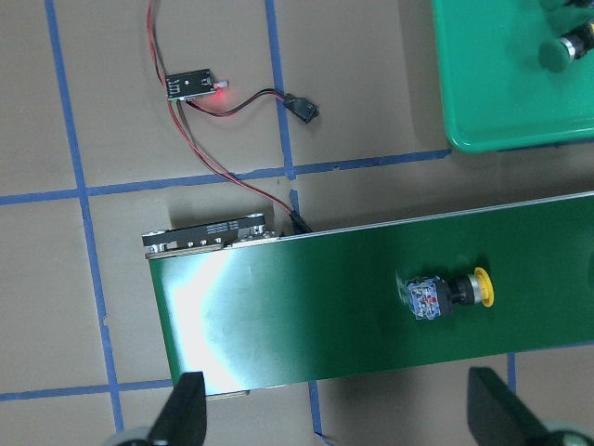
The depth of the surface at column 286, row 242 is 42.4 cm.
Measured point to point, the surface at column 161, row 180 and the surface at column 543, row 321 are 43.7 cm apart.
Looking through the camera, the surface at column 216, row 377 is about 43.8 cm away.
